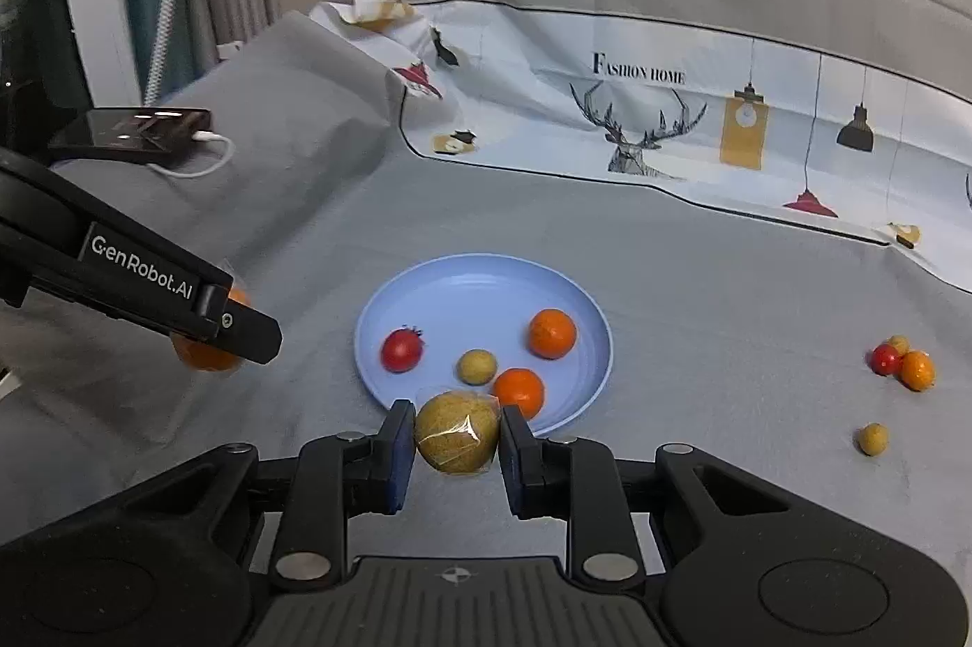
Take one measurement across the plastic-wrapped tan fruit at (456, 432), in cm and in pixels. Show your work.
Actual size ~ 2.1 cm
Edges: (454, 475), (459, 391)
Size in the image = sqrt((459 - 454)**2 + (475 - 391)**2) = 84 px
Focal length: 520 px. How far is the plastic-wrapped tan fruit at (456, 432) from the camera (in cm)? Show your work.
Depth = focal length * actual size / size in the image = 520 * 2.1 / 84 = 13.0 cm
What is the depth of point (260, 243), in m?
0.46
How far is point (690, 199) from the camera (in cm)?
56.5
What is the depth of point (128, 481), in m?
0.31
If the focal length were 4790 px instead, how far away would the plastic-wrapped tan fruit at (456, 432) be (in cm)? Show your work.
Depth = focal length * actual size / size in the image = 4790 * 2.1 / 84 = 119.8 cm
